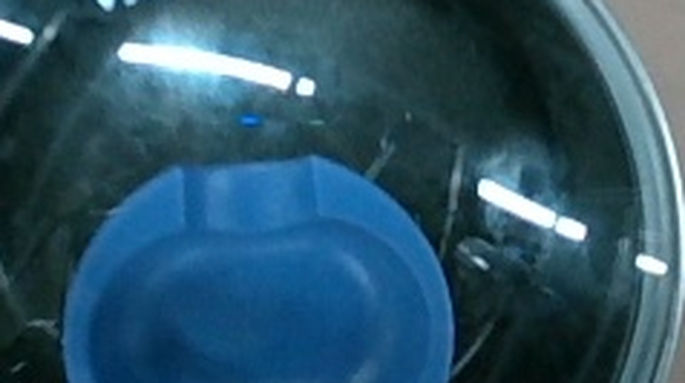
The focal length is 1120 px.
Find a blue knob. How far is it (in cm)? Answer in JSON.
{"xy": [257, 335], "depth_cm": 18.4}
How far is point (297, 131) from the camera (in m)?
0.222
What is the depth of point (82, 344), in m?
0.177
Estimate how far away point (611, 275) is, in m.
0.235
